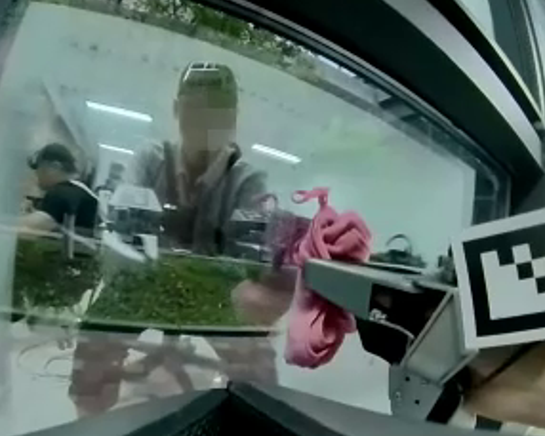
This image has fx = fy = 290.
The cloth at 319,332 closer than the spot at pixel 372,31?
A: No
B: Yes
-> B
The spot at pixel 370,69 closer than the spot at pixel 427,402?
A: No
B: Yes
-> A
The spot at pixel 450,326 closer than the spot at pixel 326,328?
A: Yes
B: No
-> A
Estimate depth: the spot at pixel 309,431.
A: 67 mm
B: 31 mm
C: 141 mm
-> A
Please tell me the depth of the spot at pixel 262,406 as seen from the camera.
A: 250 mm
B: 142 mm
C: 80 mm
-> C
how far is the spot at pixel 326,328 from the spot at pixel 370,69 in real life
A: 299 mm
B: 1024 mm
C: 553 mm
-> A
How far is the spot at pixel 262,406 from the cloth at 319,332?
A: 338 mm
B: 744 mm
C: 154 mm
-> C
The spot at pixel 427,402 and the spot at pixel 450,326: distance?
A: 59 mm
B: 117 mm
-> A
